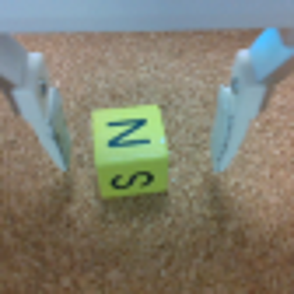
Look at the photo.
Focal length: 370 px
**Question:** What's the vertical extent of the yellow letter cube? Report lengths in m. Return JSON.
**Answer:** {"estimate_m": 0.035}

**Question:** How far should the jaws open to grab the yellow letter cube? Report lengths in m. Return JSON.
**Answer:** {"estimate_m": 0.034}

